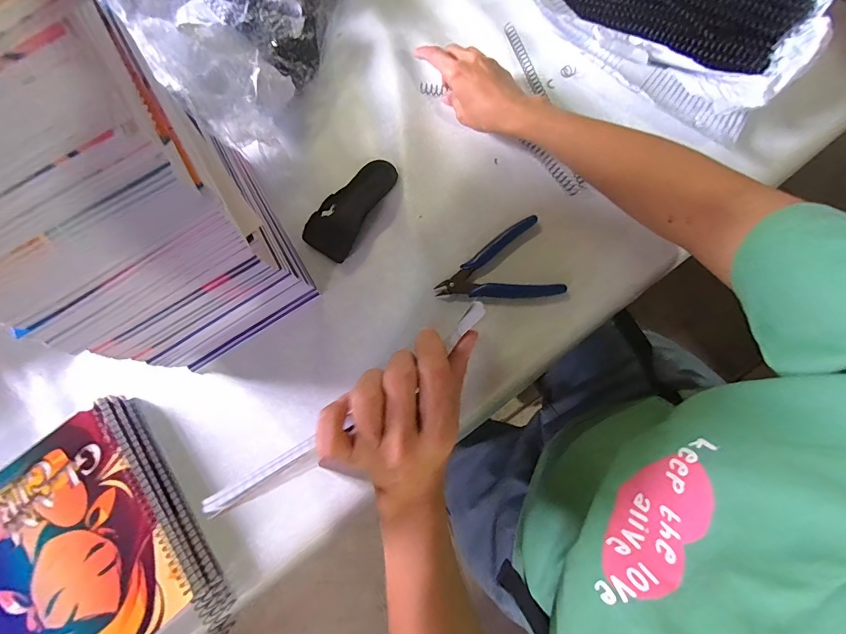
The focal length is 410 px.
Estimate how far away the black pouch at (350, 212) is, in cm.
43.9
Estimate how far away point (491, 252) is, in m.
0.398
